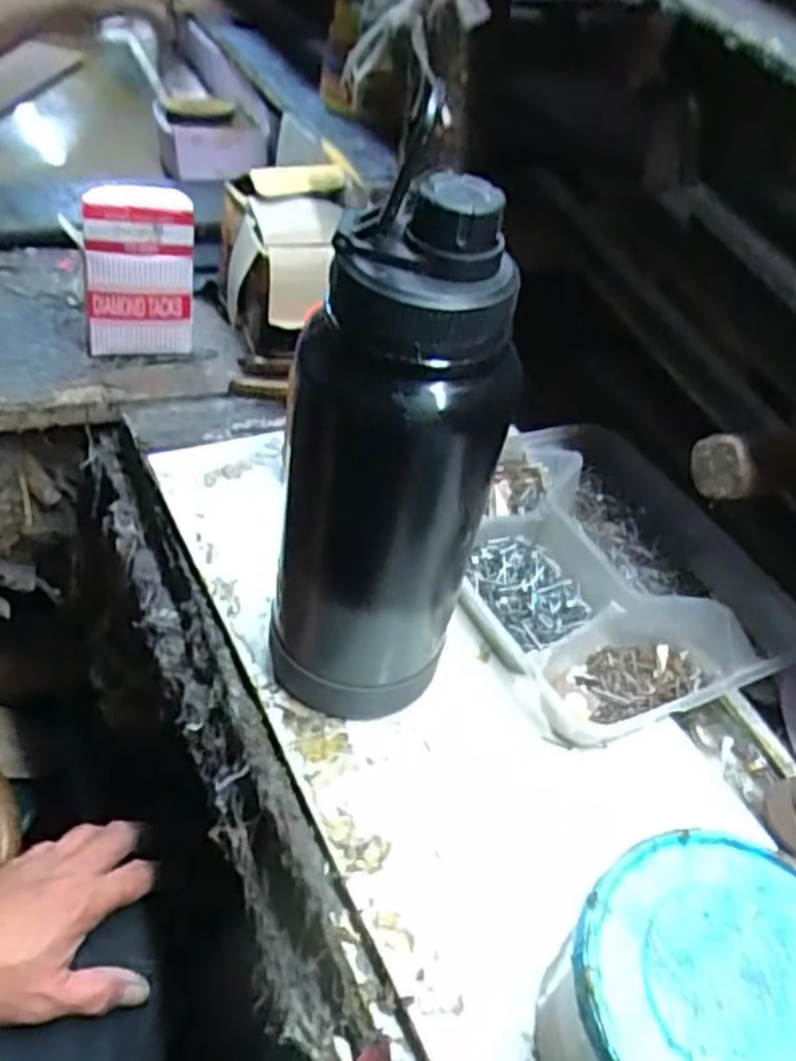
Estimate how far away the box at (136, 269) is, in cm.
62.6
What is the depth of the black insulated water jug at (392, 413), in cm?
35.8
